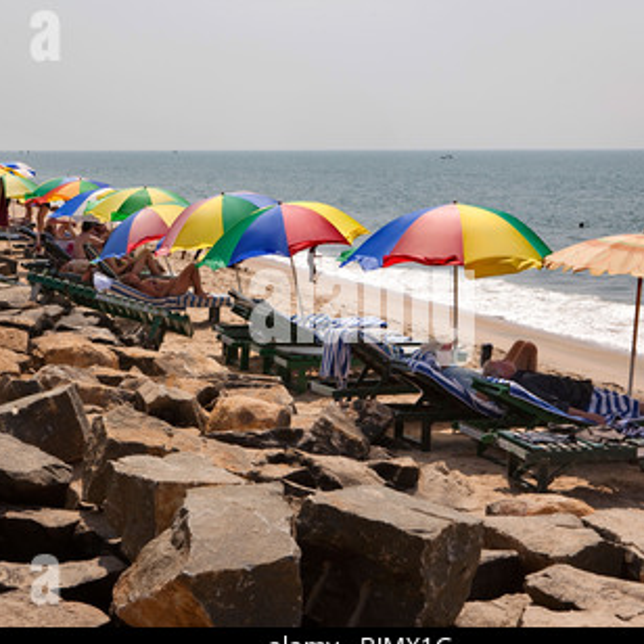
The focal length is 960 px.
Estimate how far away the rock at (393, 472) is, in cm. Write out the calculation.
Opposite edges: (367, 466), (419, 466)
Actual size: about 36.8 cm
Size in pixels = 419 - 367 = 52 px
Depth = focal length * actual size / size in pixels = 960 * 36.8 / 52 = 679.4 cm
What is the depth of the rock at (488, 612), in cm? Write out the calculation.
Opposite edges: (460, 611), (525, 611)
Actual size: about 31.0 cm
Size in pixels = 525 - 460 = 65 px
Depth = focal length * actual size / size in pixels = 960 * 31.0 / 65 = 457.8 cm
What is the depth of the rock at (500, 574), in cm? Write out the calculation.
Opposite edges: (474, 576), (525, 576)
Actual size: about 26.8 cm
Size in pixels = 525 - 474 = 51 px
Depth = focal length * actual size / size in pixels = 960 * 26.8 / 51 = 504.5 cm
